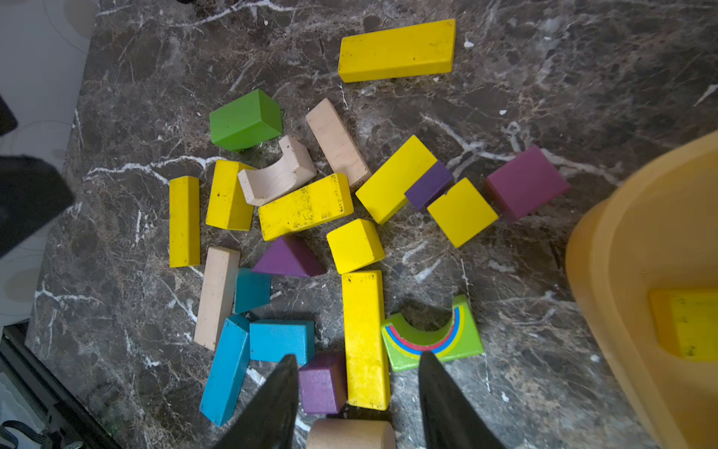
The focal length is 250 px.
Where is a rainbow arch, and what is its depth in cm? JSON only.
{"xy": [431, 338], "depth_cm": 16.8}
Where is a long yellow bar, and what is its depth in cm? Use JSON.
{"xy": [365, 338], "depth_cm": 18.6}
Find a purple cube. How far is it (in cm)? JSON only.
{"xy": [322, 383], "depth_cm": 18.1}
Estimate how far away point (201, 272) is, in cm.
27.2
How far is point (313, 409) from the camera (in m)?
0.18
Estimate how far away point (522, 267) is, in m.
0.17
